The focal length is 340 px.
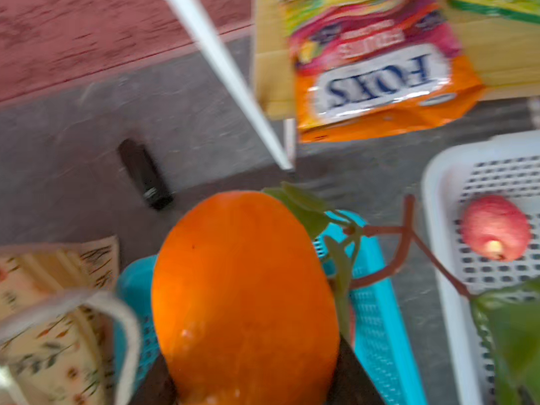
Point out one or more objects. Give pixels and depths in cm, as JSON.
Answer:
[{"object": "orange fruit", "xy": [244, 299], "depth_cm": 7.7}]

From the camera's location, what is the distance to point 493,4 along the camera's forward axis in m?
0.252

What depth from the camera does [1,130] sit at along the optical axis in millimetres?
561

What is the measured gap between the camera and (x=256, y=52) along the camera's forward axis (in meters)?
0.299

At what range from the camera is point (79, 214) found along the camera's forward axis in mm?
491

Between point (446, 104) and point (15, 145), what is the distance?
2.115 ft

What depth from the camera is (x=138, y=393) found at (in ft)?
0.246

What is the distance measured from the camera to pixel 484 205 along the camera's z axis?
0.337 meters

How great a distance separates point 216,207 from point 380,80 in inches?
8.03

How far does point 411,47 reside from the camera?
0.238 m

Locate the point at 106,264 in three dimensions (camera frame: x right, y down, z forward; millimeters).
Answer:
(-228, 79, 463)

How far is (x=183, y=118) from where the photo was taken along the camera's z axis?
48.9 centimetres

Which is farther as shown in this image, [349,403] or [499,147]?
[499,147]

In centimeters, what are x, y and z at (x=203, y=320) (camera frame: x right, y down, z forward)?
(-1.5, 2.4, 7.6)

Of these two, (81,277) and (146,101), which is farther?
(146,101)

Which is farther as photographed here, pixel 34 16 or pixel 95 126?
pixel 95 126

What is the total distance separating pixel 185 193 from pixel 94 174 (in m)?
0.160

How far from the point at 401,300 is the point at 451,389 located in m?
0.085
